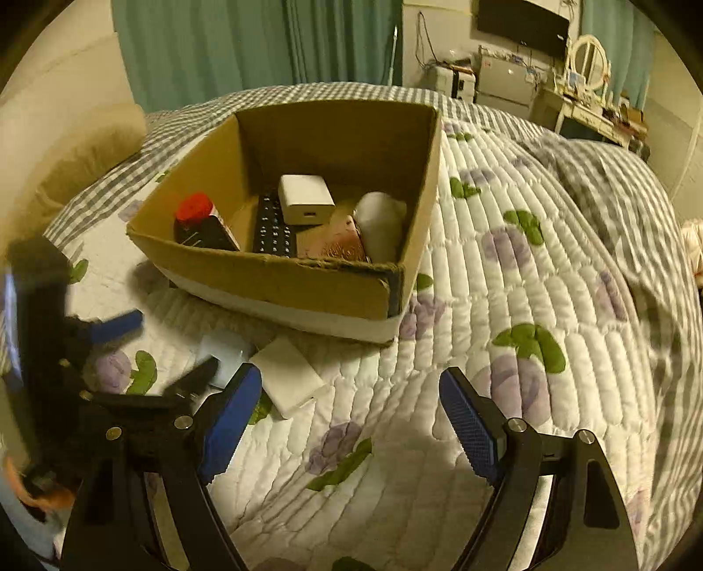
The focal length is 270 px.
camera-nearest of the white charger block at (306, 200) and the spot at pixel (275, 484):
the spot at pixel (275, 484)
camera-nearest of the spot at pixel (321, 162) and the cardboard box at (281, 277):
the cardboard box at (281, 277)
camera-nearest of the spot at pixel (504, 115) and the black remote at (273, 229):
the black remote at (273, 229)
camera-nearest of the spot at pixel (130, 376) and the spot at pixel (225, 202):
the spot at pixel (130, 376)
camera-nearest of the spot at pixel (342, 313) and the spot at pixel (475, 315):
the spot at pixel (342, 313)
